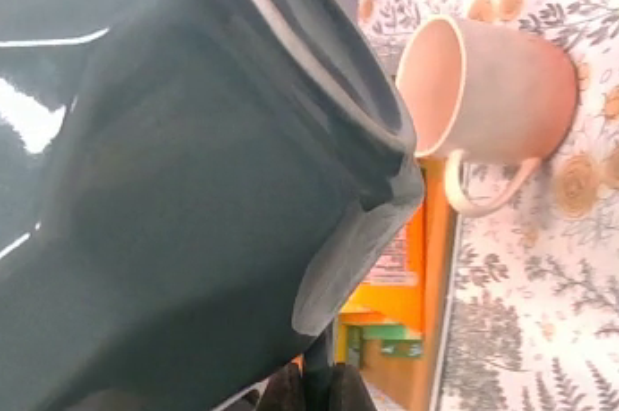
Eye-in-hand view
1. Jaw opening for the pink mug (m)?
0.116
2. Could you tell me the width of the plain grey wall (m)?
plain grey wall not visible
